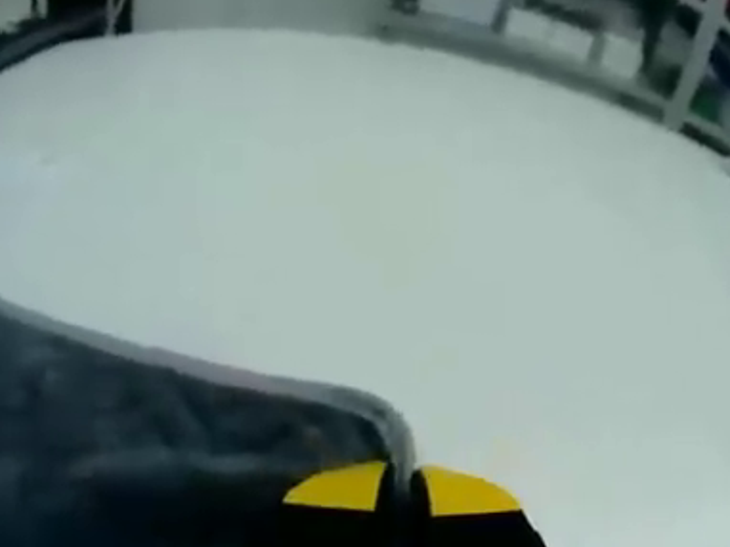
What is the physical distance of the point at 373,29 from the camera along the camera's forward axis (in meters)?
2.061

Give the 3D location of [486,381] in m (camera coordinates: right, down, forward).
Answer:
(0.048, 0.043, 0.152)

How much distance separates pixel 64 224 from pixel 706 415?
371 mm

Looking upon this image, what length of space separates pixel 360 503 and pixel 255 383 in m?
0.066

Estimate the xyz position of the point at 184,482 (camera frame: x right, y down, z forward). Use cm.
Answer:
(-5.4, 6.1, 10.0)

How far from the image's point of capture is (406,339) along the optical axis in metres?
0.164

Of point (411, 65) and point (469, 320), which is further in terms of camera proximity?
point (411, 65)

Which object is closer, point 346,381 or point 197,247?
point 346,381

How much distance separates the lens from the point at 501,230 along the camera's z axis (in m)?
0.233

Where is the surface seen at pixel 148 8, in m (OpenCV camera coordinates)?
(-1.453, -1.727, 1.952)

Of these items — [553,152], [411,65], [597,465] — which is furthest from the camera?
[411,65]

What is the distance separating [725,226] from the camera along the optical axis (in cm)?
31.8

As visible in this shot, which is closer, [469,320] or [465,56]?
[469,320]

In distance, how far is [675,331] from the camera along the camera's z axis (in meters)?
0.184

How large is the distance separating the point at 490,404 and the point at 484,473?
0.096 ft

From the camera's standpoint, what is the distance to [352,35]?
209.8cm

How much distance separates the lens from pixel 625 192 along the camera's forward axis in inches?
12.37

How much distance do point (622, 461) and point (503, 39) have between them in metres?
1.916

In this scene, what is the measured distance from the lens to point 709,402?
0.146m

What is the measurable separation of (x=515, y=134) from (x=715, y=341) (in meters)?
0.270

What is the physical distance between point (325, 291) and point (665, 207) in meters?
0.345

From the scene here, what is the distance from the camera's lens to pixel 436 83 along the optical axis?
1.548ft

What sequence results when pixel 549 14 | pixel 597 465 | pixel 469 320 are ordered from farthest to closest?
1. pixel 549 14
2. pixel 469 320
3. pixel 597 465
